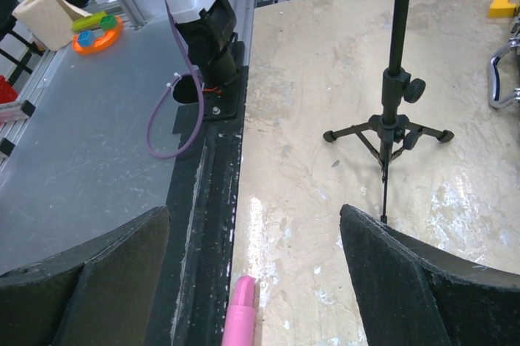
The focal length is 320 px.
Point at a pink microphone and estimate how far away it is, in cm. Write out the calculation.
Pixel: (241, 317)
Opposite edges: (227, 309), (256, 313)
Size in the image = sqrt((256 - 227)^2 + (313 - 309)^2) = 29 px
Actual size ≈ 3.2 cm
Depth = focal length * actual size / size in the image = 320 * 3.2 / 29 = 35.3 cm
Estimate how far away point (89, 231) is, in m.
0.49
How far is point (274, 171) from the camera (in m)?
0.47
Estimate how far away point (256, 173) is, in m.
0.47
